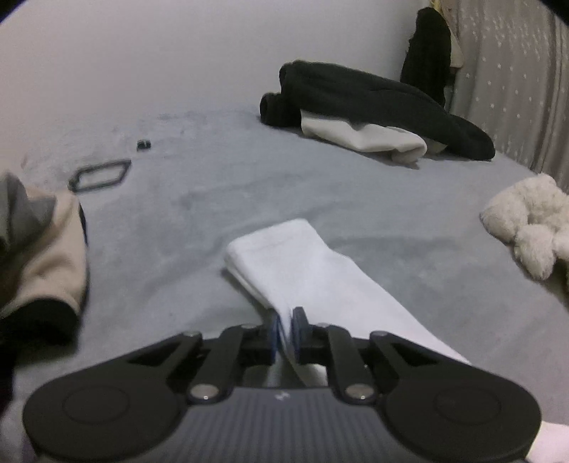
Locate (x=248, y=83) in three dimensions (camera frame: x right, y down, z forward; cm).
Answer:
(-18.3, -91.1, 122.3)

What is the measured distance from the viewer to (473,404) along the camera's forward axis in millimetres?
46

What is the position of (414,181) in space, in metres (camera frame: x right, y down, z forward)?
(0.205, -0.110, 0.367)

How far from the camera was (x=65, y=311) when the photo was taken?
12.0 cm

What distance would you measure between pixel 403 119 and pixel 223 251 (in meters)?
0.471

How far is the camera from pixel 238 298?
0.170 metres

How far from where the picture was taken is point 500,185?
44.6cm

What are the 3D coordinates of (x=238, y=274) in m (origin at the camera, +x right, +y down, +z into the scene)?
(-0.029, 0.015, 0.176)

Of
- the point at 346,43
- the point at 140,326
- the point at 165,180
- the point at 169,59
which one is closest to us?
the point at 140,326

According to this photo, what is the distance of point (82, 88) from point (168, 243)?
1.244 m

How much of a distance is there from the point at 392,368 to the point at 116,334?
0.514 ft

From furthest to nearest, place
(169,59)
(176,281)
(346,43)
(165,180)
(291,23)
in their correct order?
(346,43)
(291,23)
(169,59)
(165,180)
(176,281)

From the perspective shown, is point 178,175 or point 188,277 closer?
point 188,277

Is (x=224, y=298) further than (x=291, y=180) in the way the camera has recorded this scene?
No

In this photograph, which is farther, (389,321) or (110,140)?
(110,140)

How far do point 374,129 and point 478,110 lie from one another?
179.9cm

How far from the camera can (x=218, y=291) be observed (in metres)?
0.175

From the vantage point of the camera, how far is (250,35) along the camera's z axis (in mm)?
1042

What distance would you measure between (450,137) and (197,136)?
57.4 centimetres

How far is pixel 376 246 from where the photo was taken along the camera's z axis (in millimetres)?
226

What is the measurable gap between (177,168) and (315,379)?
1.096ft

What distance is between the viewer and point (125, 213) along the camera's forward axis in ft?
0.828

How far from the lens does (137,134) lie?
0.502m
